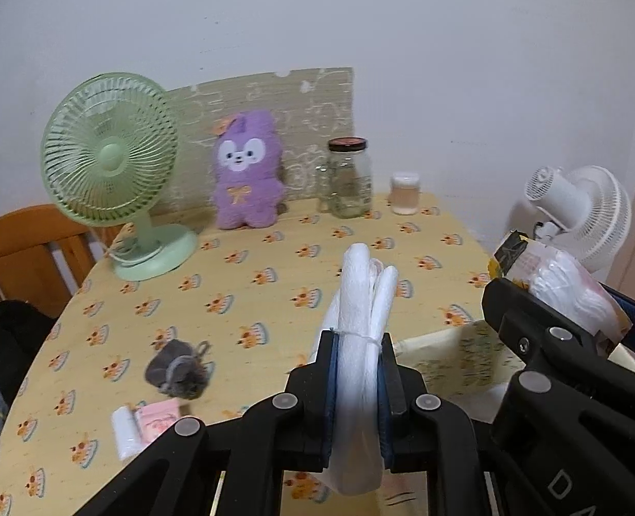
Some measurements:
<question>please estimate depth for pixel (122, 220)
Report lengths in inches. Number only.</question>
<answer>16.0</answer>
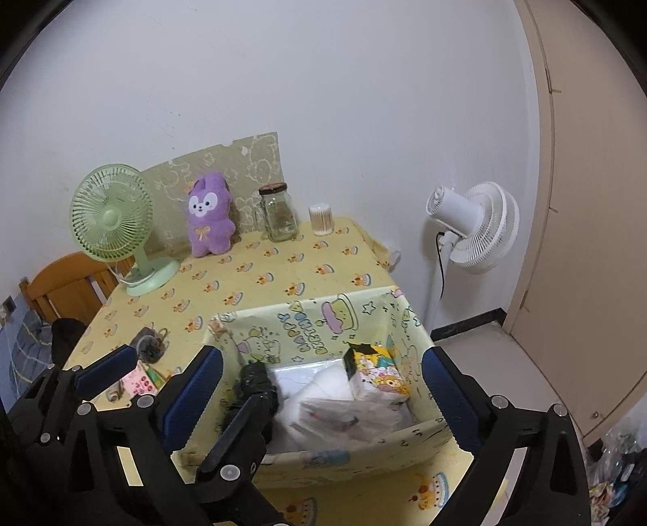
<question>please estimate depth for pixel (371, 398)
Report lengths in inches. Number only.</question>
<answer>7.5</answer>
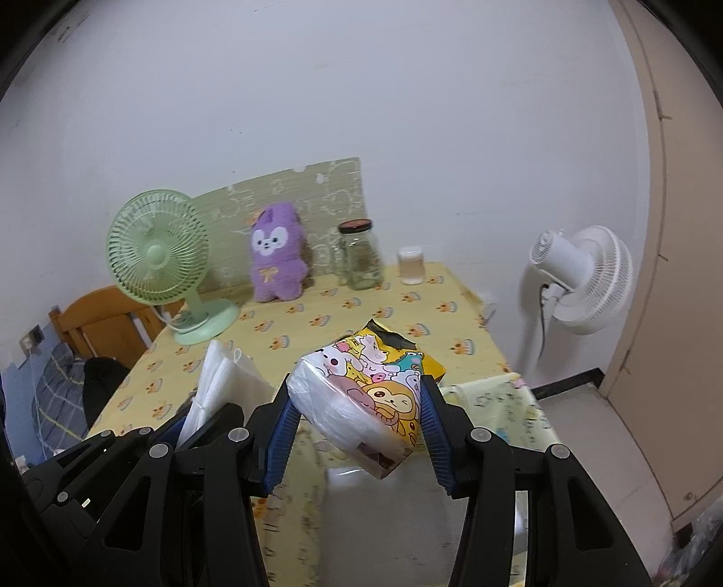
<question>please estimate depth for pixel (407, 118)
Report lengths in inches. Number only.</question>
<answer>20.4</answer>
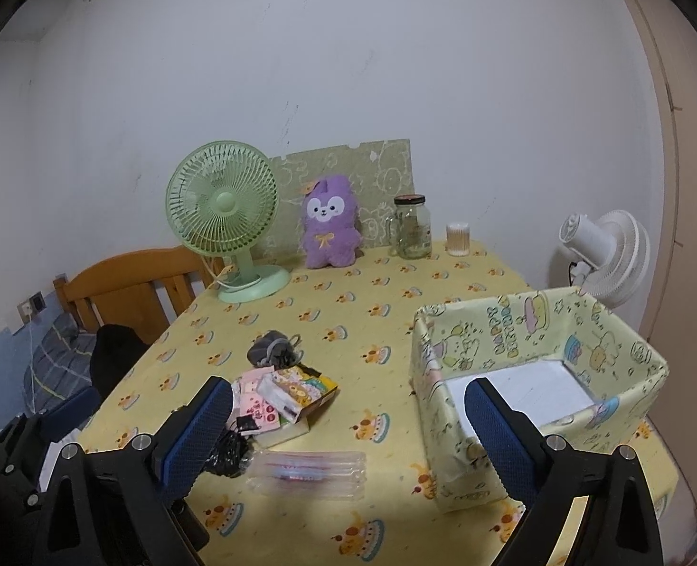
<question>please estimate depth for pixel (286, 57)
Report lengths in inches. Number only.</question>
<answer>22.6</answer>
